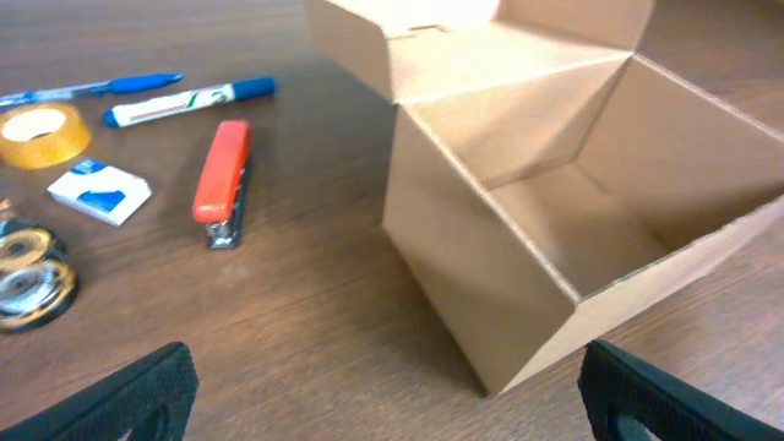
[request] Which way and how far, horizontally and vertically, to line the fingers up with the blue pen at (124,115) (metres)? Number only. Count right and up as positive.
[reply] [-0.211, 0.010]
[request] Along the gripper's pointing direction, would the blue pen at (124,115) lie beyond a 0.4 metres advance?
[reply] no
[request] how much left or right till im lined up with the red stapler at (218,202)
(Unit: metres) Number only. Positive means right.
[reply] -0.100
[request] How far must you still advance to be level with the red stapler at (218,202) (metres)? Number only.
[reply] 0.139
